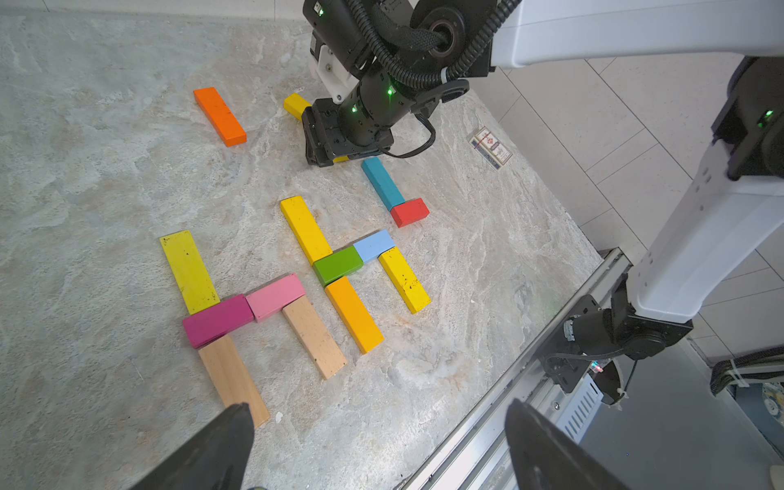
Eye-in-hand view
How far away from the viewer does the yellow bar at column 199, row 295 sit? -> ~28.3 cm.
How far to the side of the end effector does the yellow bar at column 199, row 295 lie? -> Left: 18.6 cm.
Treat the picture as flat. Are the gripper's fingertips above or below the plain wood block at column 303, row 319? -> Below.
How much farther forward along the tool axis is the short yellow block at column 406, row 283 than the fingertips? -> ~25.7 cm.
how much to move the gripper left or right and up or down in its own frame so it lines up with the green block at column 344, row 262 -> Left: 4.7 cm / down: 7.9 cm.
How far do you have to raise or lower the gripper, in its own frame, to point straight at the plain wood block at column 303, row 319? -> Down: 11.0 cm.
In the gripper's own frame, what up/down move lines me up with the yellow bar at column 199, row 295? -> Down: 7.2 cm.
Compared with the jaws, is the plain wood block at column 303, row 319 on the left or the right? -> Left.
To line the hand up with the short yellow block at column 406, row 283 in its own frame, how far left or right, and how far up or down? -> Right: 3.6 cm / down: 11.2 cm.
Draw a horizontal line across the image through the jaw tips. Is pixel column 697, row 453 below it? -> Yes.
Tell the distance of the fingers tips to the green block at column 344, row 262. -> ~26.7 cm.
